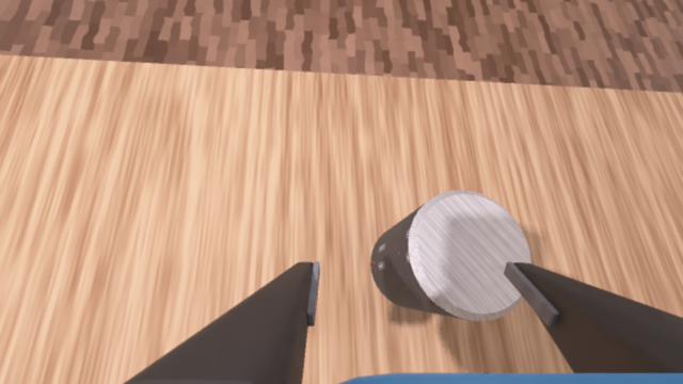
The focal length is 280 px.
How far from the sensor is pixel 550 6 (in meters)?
1.518

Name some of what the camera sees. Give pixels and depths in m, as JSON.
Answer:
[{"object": "can", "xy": [451, 258], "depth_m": 0.156}]

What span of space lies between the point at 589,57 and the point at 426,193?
1.765 metres

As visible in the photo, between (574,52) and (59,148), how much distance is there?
1960 mm

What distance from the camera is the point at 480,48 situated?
136.0cm

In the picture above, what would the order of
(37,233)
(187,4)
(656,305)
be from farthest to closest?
(187,4), (656,305), (37,233)

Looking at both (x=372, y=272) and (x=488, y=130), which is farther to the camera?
(x=488, y=130)

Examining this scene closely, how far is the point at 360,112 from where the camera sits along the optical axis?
31.0 cm

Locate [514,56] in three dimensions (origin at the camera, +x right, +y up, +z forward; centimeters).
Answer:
(83.8, 65.7, 137.0)

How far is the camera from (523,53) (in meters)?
1.381

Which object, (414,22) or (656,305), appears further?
(414,22)

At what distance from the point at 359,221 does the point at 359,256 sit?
0.033 meters

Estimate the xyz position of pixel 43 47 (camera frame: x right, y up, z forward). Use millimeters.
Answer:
(-1151, 558, 1095)

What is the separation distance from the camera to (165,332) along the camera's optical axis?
8.80 inches

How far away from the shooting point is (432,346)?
0.796ft

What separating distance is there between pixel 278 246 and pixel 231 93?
0.171 meters

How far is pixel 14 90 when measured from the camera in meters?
0.273

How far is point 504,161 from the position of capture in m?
0.311
